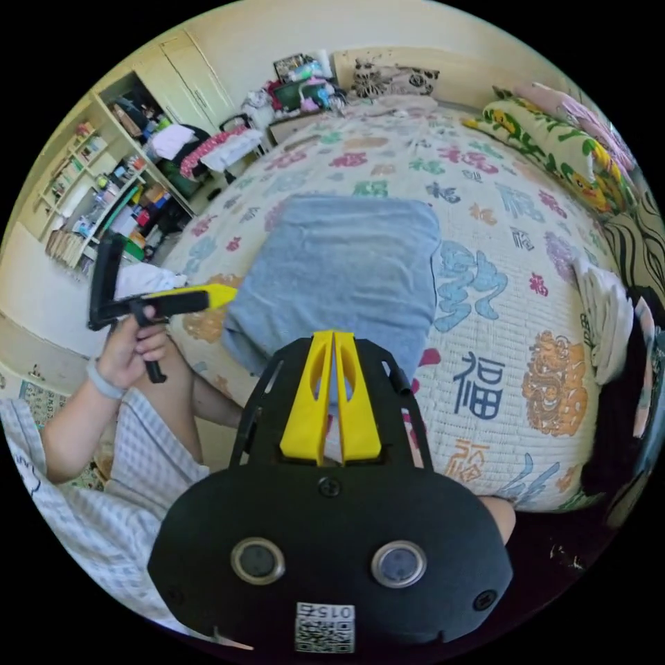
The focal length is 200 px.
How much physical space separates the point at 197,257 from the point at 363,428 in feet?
2.107

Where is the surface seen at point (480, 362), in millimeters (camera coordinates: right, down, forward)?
(208, 36, 223)

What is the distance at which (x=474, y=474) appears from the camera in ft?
0.577

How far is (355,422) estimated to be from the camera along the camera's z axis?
0.222ft

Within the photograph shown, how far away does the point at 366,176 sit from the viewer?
41.2cm

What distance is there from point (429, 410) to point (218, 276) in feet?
1.652

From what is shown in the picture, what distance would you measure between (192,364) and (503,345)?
0.588m

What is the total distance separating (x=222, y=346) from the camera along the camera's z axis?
33.2 centimetres

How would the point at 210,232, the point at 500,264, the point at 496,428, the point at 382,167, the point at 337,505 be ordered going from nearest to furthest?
the point at 337,505, the point at 496,428, the point at 500,264, the point at 382,167, the point at 210,232

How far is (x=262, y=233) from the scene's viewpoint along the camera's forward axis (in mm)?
423

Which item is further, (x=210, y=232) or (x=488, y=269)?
(x=210, y=232)

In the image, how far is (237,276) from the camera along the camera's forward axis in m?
0.391

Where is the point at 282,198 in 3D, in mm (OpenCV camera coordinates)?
(-137, -394, 465)

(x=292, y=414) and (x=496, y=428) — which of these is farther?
(x=496, y=428)

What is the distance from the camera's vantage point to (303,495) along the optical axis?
0.042m

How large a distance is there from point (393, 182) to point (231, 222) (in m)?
0.480

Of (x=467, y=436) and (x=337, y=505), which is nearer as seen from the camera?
(x=337, y=505)

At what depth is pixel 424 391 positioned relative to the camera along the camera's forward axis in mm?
234

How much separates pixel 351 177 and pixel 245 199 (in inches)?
14.52

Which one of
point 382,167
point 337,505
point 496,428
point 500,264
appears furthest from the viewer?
point 382,167

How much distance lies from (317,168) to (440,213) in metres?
0.431

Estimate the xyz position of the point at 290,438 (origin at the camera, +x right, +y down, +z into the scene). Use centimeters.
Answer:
(-1.4, 3.6, 6.2)

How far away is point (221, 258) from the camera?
1.429 ft
